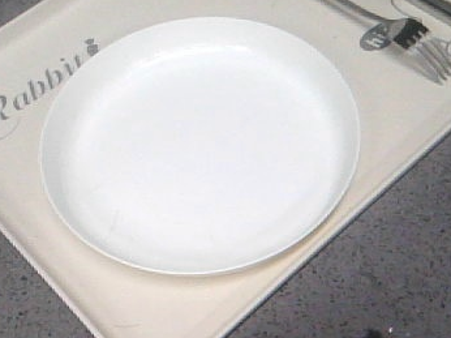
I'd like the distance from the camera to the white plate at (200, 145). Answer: 384 mm
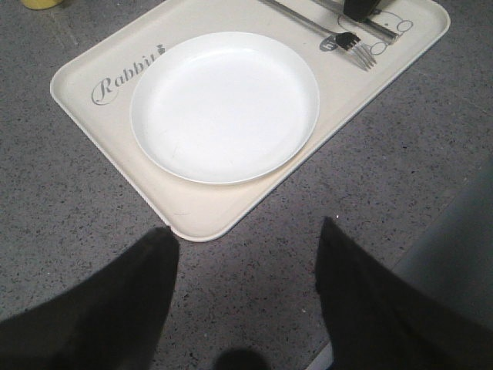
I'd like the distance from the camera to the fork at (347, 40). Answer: 402 mm
